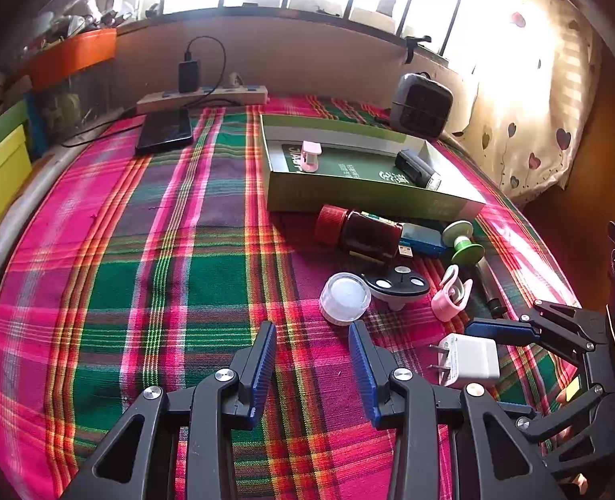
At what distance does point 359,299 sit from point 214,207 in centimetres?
13.1

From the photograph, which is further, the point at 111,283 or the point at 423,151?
the point at 423,151

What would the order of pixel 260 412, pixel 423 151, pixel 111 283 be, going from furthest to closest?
pixel 423 151 > pixel 111 283 > pixel 260 412

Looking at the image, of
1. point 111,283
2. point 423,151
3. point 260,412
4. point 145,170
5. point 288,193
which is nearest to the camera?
point 260,412

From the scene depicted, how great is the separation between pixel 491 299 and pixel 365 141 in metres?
0.245

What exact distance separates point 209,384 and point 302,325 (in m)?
0.071

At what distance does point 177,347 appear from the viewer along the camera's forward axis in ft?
0.362

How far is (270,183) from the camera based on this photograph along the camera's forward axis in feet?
0.550

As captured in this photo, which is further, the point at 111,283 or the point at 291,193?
the point at 291,193

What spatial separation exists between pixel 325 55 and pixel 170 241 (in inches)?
20.99

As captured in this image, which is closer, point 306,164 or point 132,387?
point 132,387

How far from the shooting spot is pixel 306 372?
11.6 centimetres

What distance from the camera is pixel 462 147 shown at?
0.492 meters

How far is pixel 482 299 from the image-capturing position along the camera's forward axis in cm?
17.3

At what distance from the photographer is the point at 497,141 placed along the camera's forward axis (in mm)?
472

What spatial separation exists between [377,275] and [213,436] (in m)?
0.129

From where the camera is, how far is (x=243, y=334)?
124mm

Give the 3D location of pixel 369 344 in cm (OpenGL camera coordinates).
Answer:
(2.5, -3.9, -9.4)

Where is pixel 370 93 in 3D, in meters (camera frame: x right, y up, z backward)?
(0.155, 0.394, -0.514)

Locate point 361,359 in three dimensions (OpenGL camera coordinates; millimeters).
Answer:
(21, -42, -86)

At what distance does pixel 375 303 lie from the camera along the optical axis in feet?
0.499

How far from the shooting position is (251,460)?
8.0 centimetres

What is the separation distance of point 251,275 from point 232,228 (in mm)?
44
